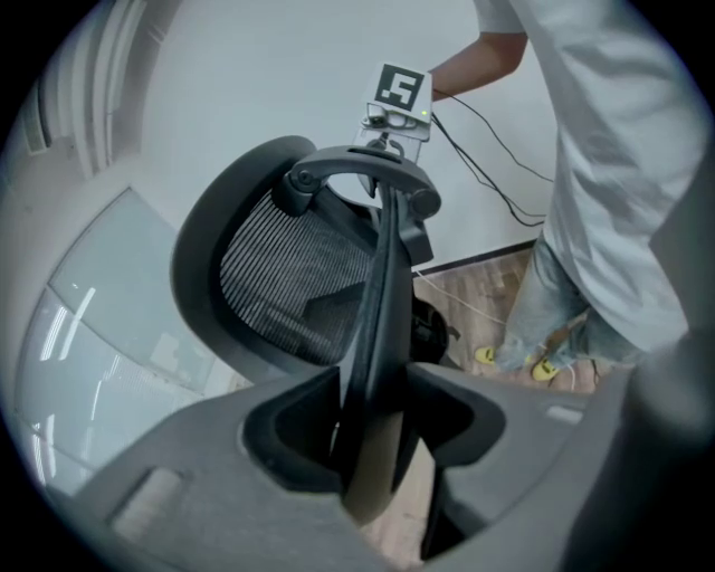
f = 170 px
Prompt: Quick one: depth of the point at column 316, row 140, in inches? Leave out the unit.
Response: 26.3

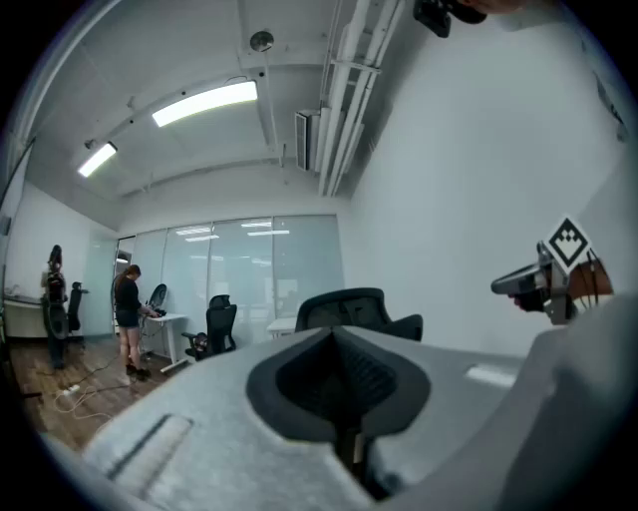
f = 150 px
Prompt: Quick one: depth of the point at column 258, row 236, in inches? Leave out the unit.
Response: 86.8

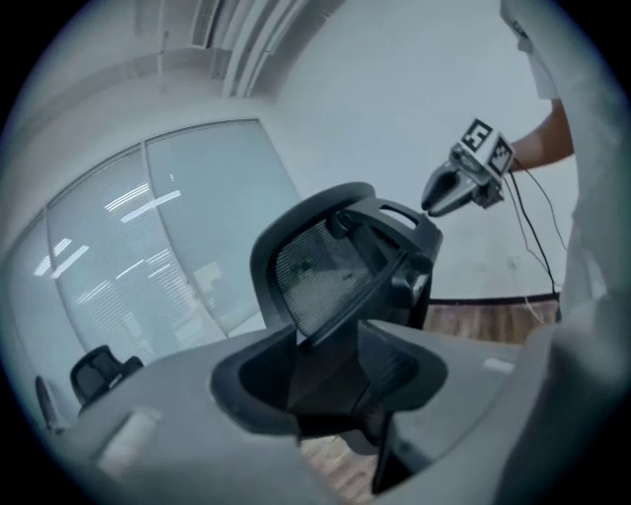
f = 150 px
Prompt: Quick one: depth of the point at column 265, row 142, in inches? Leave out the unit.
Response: 44.5

